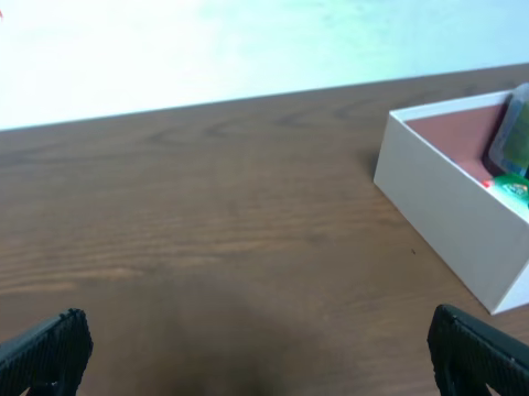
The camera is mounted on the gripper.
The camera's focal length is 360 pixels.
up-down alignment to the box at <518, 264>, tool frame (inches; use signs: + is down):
+3.3
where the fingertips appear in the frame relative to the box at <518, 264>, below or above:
below
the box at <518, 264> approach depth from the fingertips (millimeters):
139
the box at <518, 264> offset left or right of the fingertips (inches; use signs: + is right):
+7.6
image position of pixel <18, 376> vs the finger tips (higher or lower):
lower
